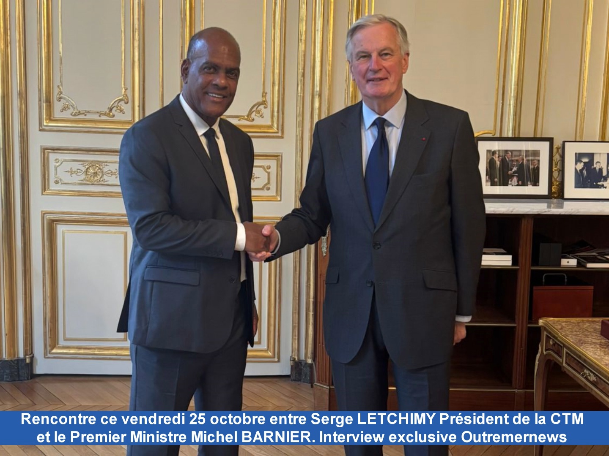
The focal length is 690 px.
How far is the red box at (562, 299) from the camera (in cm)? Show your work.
Edge pixels: (531, 296), (593, 296)
Physical size ≈ 31.2 cm
Size in the image = 593 - 531 = 62 px
Distance = focal length · physical size / size in the image = 690 · 31.2 / 62 = 347.2 cm
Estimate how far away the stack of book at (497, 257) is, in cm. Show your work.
Edge pixels: (482, 256), (512, 257)
Physical size ≈ 14.9 cm
Size in the image = √((512 - 482)² + (257 - 256)²) = 30 px
Distance = focal length · physical size / size in the image = 690 · 14.9 / 30 = 342.7 cm
